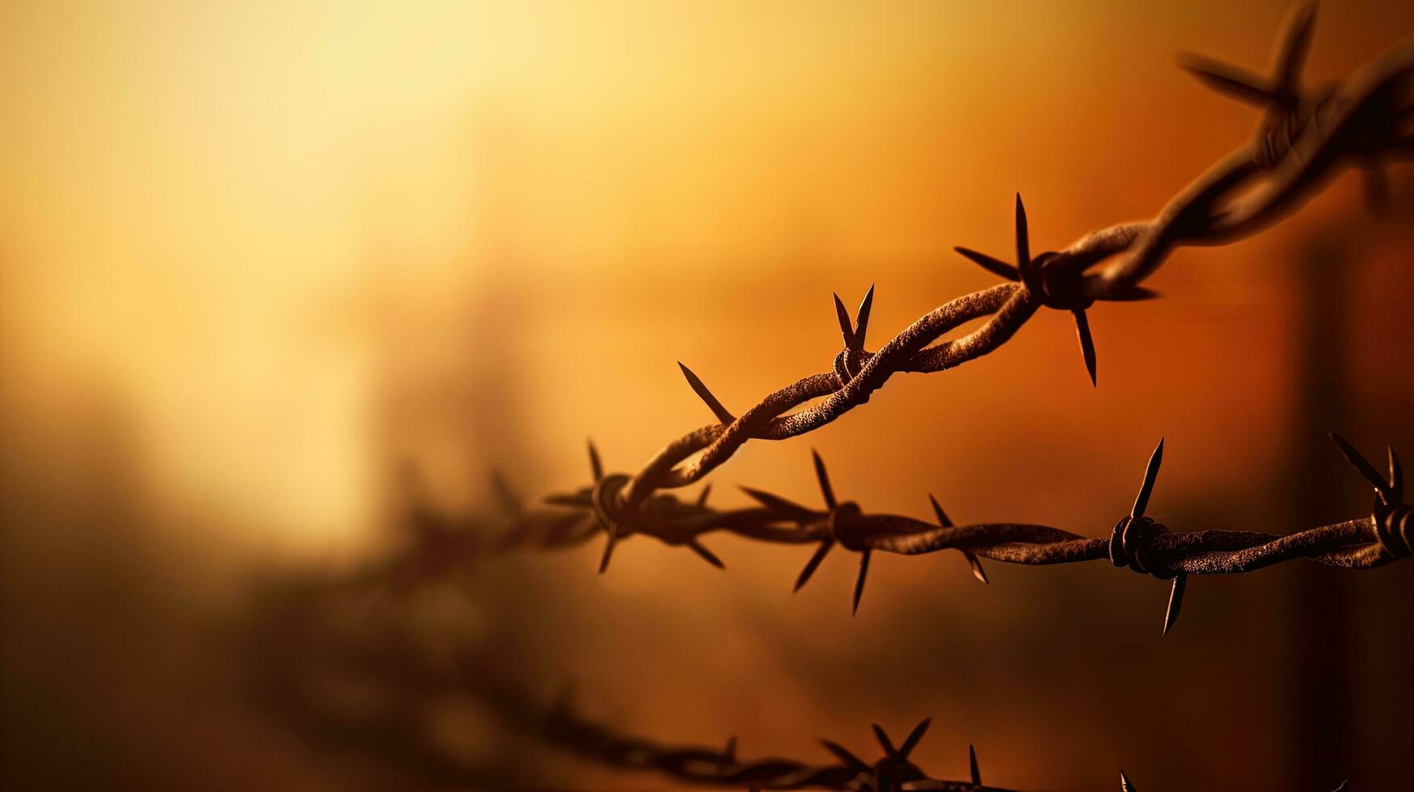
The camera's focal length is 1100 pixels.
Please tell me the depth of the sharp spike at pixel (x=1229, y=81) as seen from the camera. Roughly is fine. 15 centimetres
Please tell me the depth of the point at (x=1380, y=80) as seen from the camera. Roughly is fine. 14 centimetres
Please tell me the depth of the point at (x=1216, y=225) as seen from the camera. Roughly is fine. 16 centimetres
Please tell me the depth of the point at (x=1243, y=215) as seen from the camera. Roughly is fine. 16 centimetres
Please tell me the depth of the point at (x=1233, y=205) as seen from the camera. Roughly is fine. 16 centimetres
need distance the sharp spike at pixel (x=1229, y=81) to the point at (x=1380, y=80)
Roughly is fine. 2 centimetres
